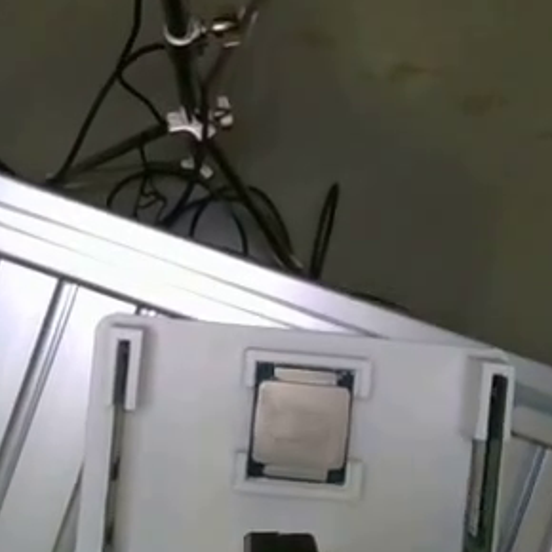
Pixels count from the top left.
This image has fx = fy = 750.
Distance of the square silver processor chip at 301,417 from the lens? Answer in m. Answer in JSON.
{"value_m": 0.339}

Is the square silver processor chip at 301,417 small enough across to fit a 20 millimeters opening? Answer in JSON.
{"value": false}

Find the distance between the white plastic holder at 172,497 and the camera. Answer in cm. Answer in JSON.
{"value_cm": 34.9}

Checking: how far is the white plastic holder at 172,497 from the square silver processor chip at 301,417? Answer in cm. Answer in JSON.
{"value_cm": 7.2}

